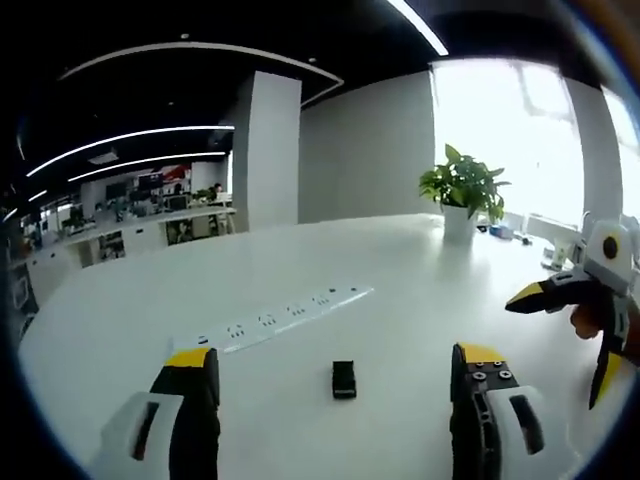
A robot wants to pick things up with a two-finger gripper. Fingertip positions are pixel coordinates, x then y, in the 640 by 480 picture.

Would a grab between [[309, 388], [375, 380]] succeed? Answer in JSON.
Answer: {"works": true}

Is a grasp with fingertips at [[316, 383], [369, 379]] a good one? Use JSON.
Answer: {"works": true}

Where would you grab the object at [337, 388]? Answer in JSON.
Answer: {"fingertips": [[319, 379], [366, 377]]}

